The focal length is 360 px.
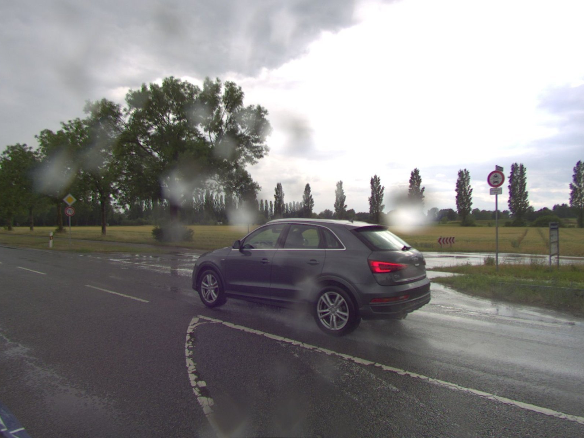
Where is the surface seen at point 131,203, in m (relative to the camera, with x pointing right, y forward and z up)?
(-15.10, 33.69, 1.42)

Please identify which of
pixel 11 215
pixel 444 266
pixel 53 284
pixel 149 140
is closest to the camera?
pixel 444 266

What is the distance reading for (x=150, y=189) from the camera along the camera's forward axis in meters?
27.9

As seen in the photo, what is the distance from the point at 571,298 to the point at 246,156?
23.3m

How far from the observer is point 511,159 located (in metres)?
12.7

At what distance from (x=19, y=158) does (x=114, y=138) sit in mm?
23500

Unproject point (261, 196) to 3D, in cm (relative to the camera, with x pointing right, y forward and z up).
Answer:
(-190, 2225, 133)

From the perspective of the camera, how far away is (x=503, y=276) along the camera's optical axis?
3823mm

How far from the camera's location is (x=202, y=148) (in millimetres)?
23868

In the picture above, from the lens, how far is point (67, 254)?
1947 cm

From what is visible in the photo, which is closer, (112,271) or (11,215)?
(112,271)

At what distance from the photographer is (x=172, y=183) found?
23.3m

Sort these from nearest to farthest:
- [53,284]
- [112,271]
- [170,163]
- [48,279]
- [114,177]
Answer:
[53,284] < [48,279] < [112,271] < [170,163] < [114,177]

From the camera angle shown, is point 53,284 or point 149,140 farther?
point 149,140

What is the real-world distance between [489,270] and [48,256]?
20.1 meters

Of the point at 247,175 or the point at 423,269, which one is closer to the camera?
the point at 423,269

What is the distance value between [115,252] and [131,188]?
14.1 meters

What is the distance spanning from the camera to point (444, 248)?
13.6ft

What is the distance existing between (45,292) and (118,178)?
24.6 meters

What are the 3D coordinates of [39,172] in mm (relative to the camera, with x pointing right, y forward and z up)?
(-29018, 40630, 5174)

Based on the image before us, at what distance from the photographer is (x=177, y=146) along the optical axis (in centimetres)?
2499

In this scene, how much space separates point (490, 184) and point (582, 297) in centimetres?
699

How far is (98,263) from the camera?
14401 mm
